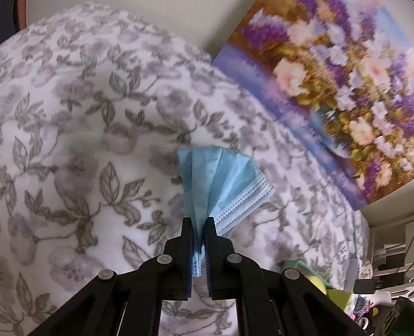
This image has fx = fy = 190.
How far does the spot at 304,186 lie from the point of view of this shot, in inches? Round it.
~14in.
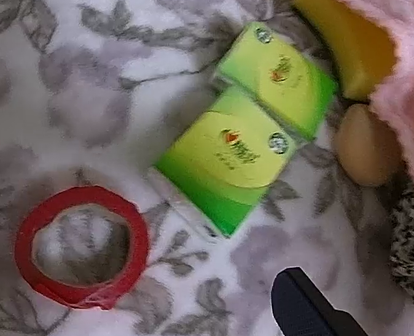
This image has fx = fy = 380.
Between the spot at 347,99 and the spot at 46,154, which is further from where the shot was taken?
The spot at 347,99.
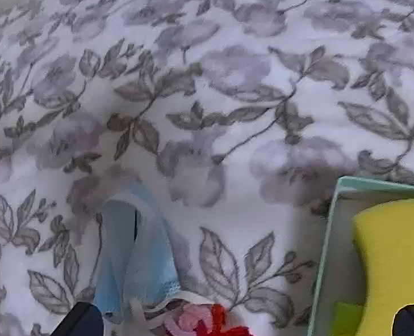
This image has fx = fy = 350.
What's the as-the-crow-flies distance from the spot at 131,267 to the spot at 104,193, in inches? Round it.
~4in.
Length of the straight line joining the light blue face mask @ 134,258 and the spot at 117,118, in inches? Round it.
~6in.
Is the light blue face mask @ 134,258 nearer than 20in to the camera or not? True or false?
True.
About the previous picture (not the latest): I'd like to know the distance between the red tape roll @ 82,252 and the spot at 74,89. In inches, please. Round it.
~3in.
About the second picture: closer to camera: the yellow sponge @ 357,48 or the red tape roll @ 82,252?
The red tape roll.
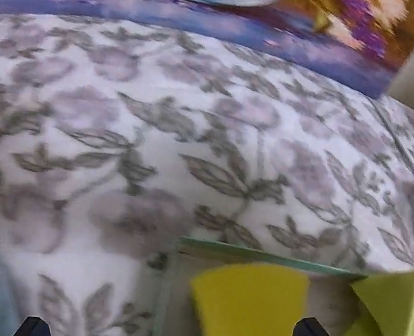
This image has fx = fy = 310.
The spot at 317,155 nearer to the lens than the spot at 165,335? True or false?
False.
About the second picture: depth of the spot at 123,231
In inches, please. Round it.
~7in.
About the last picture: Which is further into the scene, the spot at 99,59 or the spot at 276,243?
The spot at 99,59.
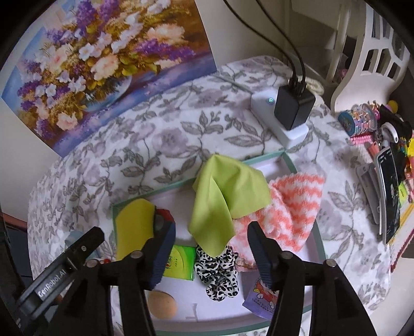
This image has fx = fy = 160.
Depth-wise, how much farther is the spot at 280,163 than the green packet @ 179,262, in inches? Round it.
~2in.
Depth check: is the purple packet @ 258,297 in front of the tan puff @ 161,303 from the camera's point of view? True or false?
True.
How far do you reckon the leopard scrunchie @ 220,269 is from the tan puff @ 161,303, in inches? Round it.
~4in.
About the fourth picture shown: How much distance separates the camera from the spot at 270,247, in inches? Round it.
~10in.
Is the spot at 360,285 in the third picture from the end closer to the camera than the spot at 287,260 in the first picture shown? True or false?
True.
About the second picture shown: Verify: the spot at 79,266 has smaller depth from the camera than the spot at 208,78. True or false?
True.
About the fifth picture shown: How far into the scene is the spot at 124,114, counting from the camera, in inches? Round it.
~14in.
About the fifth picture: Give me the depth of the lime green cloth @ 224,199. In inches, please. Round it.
~7in.
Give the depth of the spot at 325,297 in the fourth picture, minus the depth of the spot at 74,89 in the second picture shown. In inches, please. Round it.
2in.
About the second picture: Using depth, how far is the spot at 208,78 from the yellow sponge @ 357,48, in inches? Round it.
~4in.
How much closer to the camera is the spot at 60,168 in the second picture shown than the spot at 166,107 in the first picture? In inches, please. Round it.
4in.
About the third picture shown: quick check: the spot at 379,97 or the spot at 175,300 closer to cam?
The spot at 175,300.
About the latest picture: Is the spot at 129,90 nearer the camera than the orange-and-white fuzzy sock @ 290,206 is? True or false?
False.
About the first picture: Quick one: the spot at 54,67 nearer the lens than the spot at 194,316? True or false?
False.
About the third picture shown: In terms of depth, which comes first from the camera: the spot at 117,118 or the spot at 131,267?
The spot at 131,267.
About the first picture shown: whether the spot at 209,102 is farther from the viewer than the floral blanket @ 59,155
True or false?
True.
